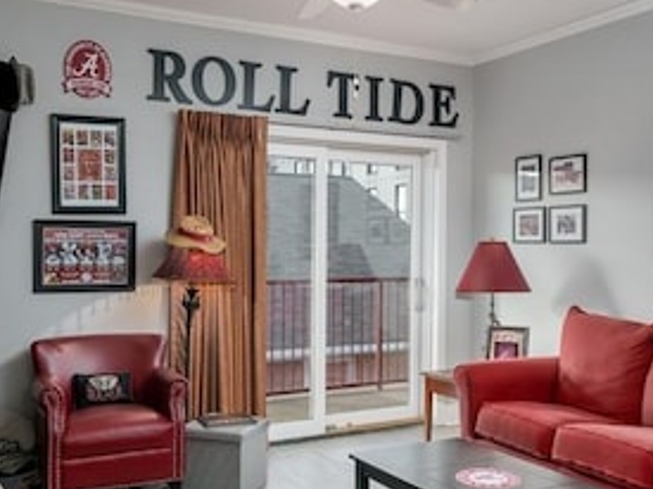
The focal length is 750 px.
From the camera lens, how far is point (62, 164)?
4.28 metres

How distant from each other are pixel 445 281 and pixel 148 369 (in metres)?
2.34

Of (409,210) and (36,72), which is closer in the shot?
(36,72)

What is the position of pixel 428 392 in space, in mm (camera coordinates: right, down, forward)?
(644, 934, 4693)

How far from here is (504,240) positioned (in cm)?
529

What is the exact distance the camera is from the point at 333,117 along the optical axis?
16.6ft

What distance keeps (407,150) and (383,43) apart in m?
0.78

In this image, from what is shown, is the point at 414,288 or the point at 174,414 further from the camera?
the point at 414,288

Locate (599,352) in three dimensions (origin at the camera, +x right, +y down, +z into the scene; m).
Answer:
(1.44, 0.57, 3.91)

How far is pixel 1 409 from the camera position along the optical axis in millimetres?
4088

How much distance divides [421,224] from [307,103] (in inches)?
51.8

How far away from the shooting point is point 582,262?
4.66 meters

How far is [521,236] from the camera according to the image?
5.14 metres

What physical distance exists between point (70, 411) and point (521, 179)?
127 inches

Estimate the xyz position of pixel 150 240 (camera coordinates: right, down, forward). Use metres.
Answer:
(-1.05, -0.02, 4.53)

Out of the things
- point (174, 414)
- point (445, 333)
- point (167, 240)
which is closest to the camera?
point (174, 414)

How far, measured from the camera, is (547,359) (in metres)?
4.21

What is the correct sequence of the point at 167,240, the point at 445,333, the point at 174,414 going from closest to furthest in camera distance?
the point at 174,414 → the point at 167,240 → the point at 445,333

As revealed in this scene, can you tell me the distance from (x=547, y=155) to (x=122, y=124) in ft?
8.84

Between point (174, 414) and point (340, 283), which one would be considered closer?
point (174, 414)

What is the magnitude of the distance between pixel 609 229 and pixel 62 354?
3.21m

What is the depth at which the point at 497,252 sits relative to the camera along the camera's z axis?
4763 millimetres

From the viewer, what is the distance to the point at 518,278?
4.73 m
